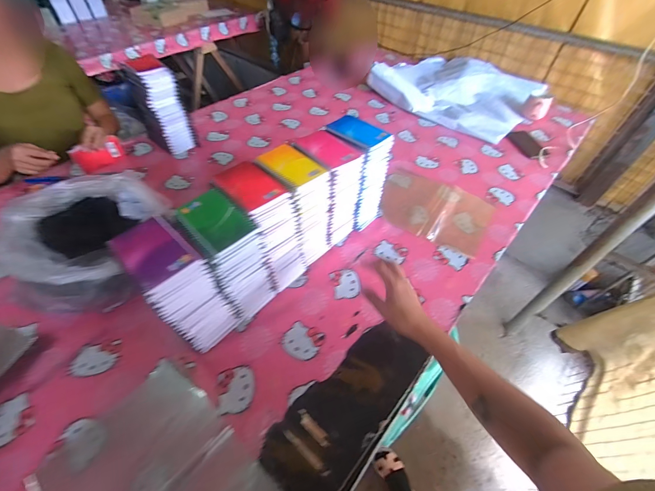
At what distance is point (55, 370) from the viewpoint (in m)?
0.579

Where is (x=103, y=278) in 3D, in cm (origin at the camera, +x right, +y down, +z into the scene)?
(-44.1, 6.5, 59.7)

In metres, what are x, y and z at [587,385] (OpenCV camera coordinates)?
(1.155, 0.620, 1.342)

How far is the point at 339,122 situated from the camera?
0.693 m

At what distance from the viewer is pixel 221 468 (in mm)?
492

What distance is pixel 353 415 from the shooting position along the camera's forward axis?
0.551 meters

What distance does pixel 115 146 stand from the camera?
101.1cm

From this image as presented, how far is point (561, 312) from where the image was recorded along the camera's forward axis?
63.08 inches

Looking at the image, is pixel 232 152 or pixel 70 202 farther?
pixel 232 152

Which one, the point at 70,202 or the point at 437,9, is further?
the point at 437,9

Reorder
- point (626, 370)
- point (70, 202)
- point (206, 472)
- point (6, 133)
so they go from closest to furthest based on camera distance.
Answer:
point (206, 472) < point (70, 202) < point (6, 133) < point (626, 370)

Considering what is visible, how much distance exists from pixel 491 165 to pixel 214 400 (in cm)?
109.1

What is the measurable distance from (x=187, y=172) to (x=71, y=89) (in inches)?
19.95

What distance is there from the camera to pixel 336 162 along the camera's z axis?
1.996 ft

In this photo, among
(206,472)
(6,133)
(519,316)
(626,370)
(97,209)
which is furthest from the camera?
(519,316)

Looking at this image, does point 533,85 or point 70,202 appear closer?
point 70,202

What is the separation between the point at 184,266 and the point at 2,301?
59.9cm

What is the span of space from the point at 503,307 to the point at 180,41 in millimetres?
2602

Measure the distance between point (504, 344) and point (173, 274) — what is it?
1757mm

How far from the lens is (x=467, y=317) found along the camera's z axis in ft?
5.779

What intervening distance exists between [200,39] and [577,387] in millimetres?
3089

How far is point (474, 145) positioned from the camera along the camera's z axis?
44.28 inches

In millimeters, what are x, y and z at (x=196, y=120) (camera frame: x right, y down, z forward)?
(-523, -501, 1210)
